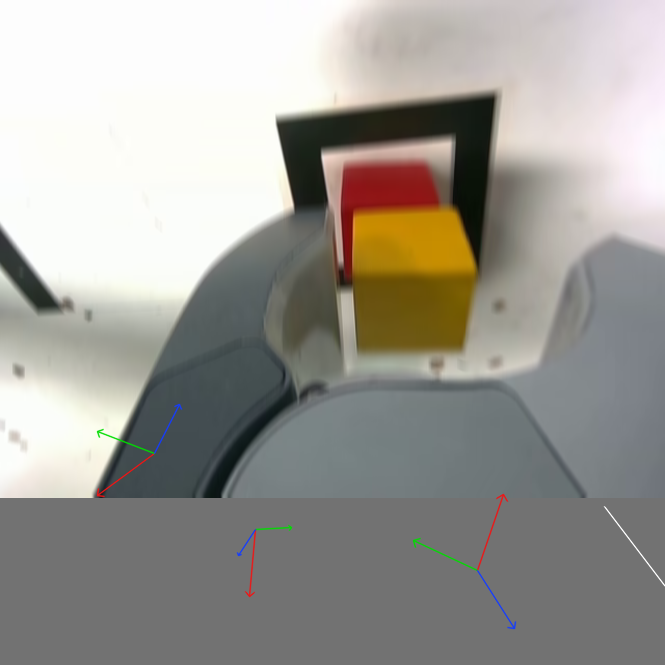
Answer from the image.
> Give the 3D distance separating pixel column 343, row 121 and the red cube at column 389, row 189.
3.9 centimetres
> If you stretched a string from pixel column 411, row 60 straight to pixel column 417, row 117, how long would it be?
2.4 centimetres
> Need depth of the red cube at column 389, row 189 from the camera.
17.2 centimetres
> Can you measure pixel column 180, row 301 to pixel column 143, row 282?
2.5 centimetres
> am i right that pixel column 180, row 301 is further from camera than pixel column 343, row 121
yes
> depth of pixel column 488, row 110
17.8 centimetres
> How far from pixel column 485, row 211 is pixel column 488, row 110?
5.3 centimetres
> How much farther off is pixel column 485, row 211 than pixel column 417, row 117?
2.7 centimetres
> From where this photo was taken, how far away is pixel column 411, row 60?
16.7 centimetres
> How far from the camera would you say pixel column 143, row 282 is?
25.0 centimetres
